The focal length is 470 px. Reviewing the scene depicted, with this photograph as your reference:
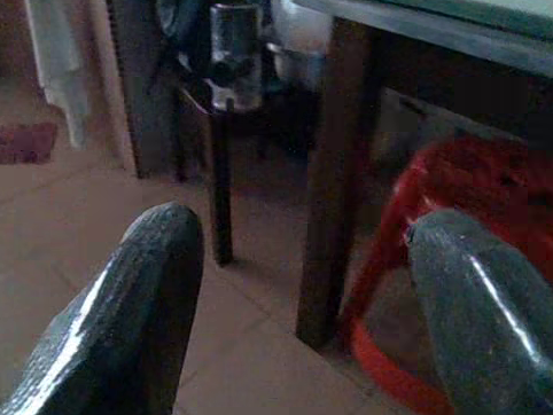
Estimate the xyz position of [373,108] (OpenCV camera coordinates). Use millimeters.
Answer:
(120, -124, 575)

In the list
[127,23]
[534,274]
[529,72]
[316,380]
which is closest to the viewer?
[534,274]

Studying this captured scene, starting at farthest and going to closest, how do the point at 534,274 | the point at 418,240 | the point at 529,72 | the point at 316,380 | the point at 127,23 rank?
the point at 127,23, the point at 316,380, the point at 529,72, the point at 418,240, the point at 534,274

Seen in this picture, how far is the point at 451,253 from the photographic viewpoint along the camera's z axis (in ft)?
0.265

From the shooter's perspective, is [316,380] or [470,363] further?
[316,380]

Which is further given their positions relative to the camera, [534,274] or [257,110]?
[257,110]

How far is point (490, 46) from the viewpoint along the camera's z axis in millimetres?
388

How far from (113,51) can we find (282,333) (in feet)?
2.560

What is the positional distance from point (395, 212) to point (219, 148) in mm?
389

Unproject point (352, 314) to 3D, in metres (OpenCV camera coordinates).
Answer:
(0.138, 0.194, 0.846)

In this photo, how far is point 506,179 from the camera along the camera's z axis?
2.140ft

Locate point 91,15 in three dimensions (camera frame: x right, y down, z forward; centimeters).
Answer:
(-45.5, -47.2, 111.6)

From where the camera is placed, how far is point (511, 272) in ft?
0.235

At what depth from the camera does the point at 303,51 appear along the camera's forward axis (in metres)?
0.897

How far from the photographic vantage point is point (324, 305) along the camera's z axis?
2.715 feet

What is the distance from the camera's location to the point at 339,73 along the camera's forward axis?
1.801 feet

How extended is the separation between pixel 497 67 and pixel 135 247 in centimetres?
41.6

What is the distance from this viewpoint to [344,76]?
0.544 meters

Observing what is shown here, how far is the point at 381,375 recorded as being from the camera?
796 millimetres

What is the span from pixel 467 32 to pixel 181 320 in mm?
406

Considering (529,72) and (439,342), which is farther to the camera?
(529,72)

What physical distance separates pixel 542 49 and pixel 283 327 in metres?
0.723

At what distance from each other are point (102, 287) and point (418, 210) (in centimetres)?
60.4
